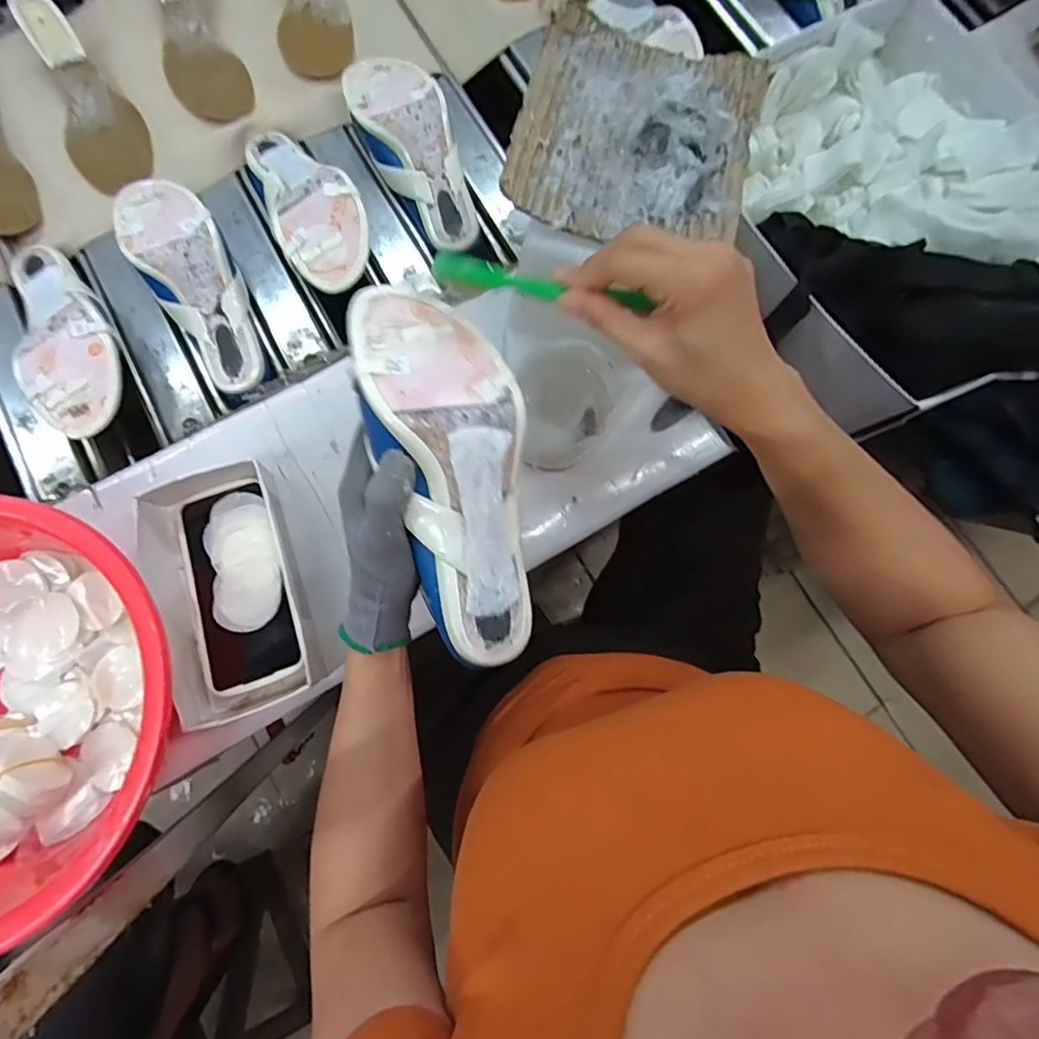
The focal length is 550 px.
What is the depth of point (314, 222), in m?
0.527
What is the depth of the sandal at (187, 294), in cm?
53.7
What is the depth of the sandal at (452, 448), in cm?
31.8
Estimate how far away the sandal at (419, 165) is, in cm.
57.3
